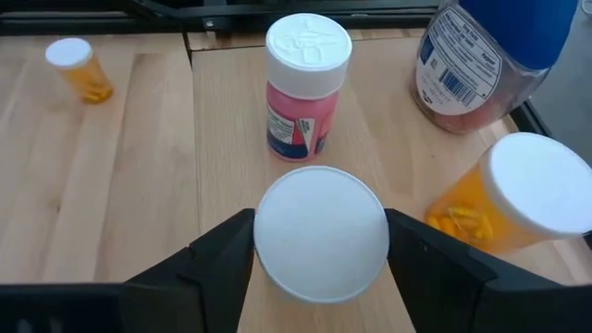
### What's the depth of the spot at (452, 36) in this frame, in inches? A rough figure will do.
The camera is 7 inches from the spot at (452, 36).

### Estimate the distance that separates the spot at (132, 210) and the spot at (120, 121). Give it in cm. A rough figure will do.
I'd say 12 centimetres.

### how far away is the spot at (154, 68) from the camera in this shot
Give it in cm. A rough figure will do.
Close to 41 centimetres.

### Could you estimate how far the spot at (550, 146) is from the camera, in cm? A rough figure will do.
It's roughly 13 centimetres from the lens.

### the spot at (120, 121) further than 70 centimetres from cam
no

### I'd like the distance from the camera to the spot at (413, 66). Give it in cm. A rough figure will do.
The depth is 24 centimetres.

